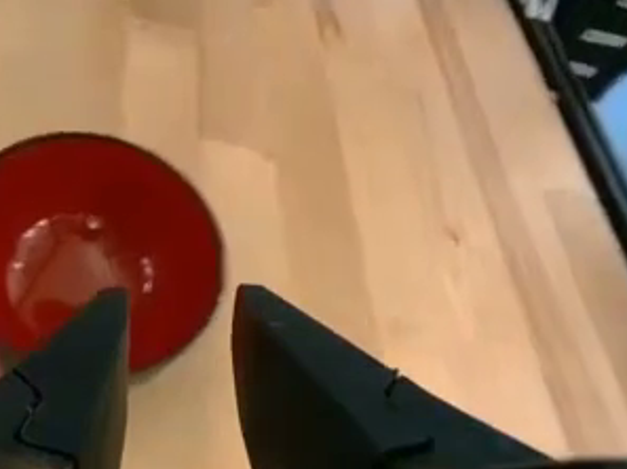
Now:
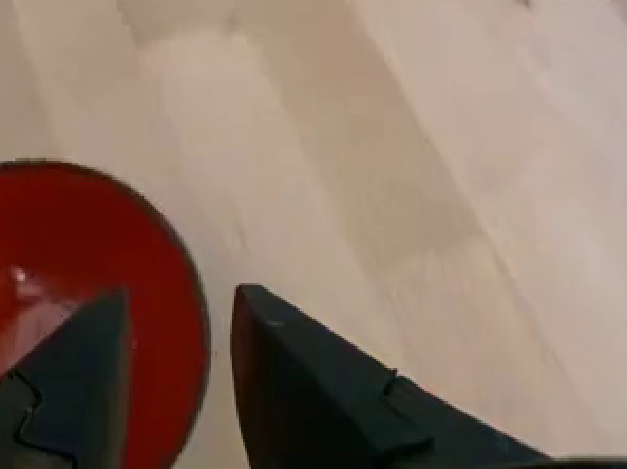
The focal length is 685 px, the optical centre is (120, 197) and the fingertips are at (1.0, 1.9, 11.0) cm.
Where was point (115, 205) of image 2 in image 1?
[183, 197]
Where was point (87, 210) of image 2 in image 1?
[158, 191]
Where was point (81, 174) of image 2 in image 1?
[161, 165]
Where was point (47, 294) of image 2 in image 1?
[103, 242]
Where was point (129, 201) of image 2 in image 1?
[195, 197]
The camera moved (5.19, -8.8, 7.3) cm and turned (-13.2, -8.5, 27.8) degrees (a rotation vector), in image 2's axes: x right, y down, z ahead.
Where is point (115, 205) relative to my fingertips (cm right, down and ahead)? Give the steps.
Same point in image 1: (183, 197)
Lens distortion: small
Corrected for the turn = (183, 197) rotated by (13.2, 8.5, -27.8) degrees = (241, -16)
Parallax in y = -16 - 205 = -221 px
Pixels from centre = -16 - 197 = -213 px
Depth = (focal length * move down - pixels from centre * move ahead) / parallax = (685 * (-8.8) - (-213) * 7.3) / (-221) = (-6028 - (-1554.9)) / (-221) = -4473.1 / (-221) = 20.2 cm
Right of the camera = (x - centre x) * depth / focal length = (115 - 120) * 20.2 / 685 = -0.1 cm
Down from the camera = (y - centre y) * depth / focal length = (205 - 197) * 20.2 / 685 = 0.2 cm
From the fingertips = (right, down, depth) - fingertips = (-0.1, 0.2, 20.2) - (1.0, 1.9, 11.0) = (-1.1, -1.7, 9.2) cm
If I closed now, would that point be between the fingertips? no
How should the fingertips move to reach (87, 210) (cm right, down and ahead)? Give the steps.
Same point in image 1: (158, 191)
Lens distortion: small
Corrected for the turn = (158, 191) rotated by (13.2, 8.5, -27.8) degrees = (214, -9)
Parallax in y = -9 - 210 = -219 px
Pixels from centre = -9 - 197 = -206 px
Depth = (focal length * move down - pixels from centre * move ahead) / parallax = (685 * (-8.8) - (-206) * 7.3) / (-219) = (-6028 - (-1503.8)) / (-219) = -4524.2 / (-219) = 20.7 cm
Right of the camera = (x - centre x) * depth / focal length = (87 - 120) * 20.7 / 685 = -1.0 cm
Down from the camera = (y - centre y) * depth / focal length = (210 - 197) * 20.7 / 685 = 0.4 cm
From the fingertips = (right, down, depth) - fingertips = (-1.0, 0.4, 20.7) - (1.0, 1.9, 11.0) = (-2.0, -1.5, 9.7) cm
If I closed now, would that point be between the fingertips? no
